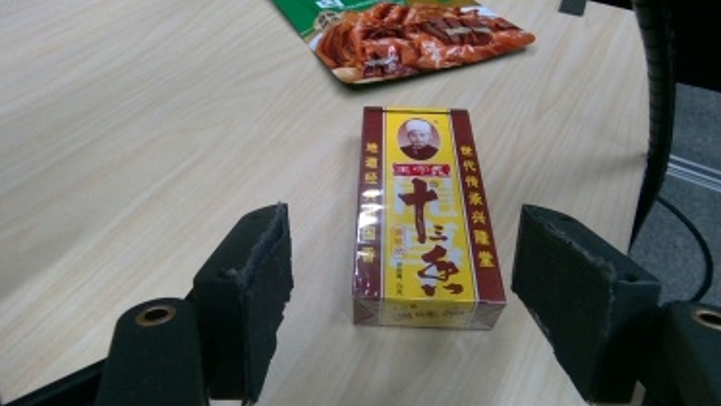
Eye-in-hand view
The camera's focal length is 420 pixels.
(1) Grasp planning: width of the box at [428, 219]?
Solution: 57 millimeters.
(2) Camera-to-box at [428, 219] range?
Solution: 182 millimeters.
